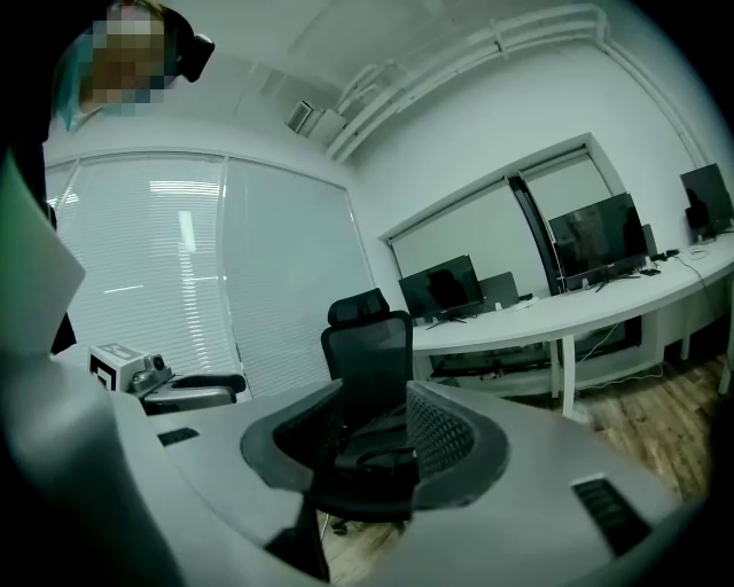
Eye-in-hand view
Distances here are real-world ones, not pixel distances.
Q1. how far is it the spot at [499, 169] to the spot at [227, 260]
A1. approx. 205.1 cm

Q2. how far is it the spot at [296, 269] to the spot at [259, 245]
A2. approx. 29.0 cm

Q3. how far is it the spot at [380, 245] to the spot at [458, 368]
A3. approx. 175.9 cm

